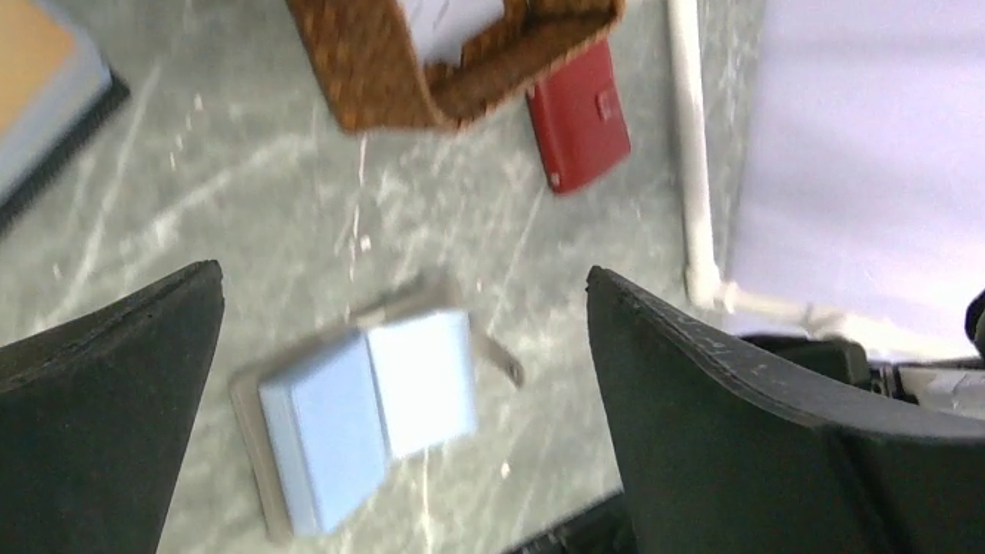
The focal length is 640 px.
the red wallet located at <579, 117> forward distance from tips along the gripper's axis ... 267 mm
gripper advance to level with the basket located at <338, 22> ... 178 mm
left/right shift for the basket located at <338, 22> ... 38 mm to the left
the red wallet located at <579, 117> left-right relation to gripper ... Right
